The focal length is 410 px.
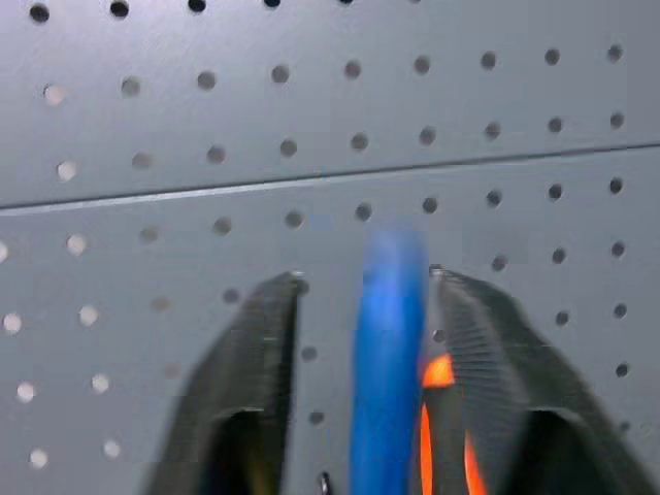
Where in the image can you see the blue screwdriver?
(388, 361)

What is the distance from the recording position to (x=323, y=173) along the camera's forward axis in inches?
5.95

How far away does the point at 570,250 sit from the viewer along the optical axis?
161mm

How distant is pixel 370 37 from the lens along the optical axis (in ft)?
0.488

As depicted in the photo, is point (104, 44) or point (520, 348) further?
point (104, 44)

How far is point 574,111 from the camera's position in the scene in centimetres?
15.8

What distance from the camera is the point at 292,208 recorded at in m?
0.151

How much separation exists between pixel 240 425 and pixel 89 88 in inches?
5.29

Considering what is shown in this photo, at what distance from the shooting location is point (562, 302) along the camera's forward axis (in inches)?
6.33

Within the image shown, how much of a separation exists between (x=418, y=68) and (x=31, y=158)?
0.464 ft

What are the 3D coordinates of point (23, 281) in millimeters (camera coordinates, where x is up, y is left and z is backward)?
(-11, 108, -141)

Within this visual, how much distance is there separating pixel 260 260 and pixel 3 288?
89mm

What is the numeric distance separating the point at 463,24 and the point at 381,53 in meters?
0.033

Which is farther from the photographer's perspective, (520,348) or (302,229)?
(302,229)

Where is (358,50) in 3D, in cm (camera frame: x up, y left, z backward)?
(7.3, -1.0, -14.9)

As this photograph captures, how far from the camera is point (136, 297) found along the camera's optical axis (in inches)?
5.73

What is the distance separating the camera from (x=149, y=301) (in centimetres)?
14.6
